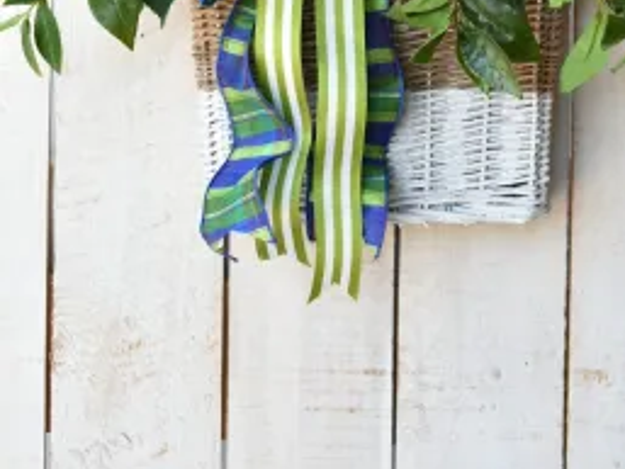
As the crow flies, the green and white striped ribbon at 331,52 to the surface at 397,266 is 26 cm.
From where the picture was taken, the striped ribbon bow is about 163 cm away.
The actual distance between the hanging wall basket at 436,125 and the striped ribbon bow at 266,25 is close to 17 cm.
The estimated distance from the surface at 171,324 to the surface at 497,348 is 29 cm.
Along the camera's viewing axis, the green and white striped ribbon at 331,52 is 163 cm out.
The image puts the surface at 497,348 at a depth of 179 cm.
